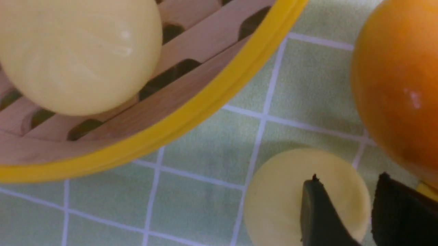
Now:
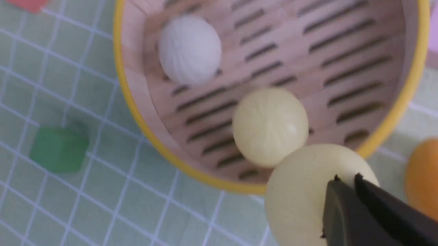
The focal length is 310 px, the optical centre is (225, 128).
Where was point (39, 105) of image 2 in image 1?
out of view
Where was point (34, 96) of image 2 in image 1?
out of view
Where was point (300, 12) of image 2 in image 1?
out of view
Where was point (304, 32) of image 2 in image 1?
out of view
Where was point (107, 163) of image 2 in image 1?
out of view
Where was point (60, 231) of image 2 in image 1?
out of view
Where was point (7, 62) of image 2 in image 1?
out of view
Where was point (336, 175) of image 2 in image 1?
on the gripper
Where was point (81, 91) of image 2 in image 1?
out of view
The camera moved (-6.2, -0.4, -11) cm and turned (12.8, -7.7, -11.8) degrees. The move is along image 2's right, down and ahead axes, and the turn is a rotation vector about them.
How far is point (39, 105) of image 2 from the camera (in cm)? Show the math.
In image 1: out of view, so can't triangulate
Depth by eye ~ 37.7 cm
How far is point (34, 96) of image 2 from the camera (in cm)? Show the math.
In image 1: out of view, so can't triangulate
Depth by eye ~ 38.0 cm
